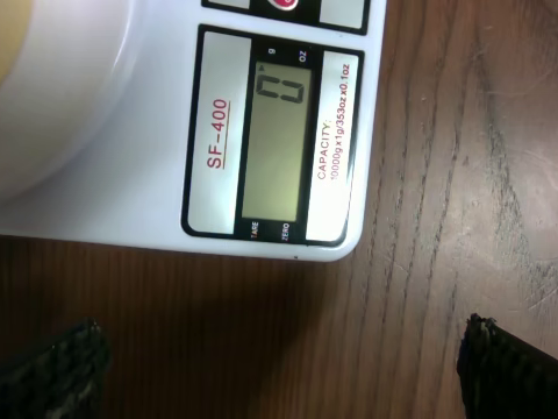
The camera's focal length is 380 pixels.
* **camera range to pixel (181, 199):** 124 millimetres
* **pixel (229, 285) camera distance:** 148 millimetres
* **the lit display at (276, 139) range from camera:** 128 millimetres
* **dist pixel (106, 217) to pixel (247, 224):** 45 millimetres
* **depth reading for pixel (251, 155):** 127 millimetres
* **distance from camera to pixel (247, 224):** 128 millimetres
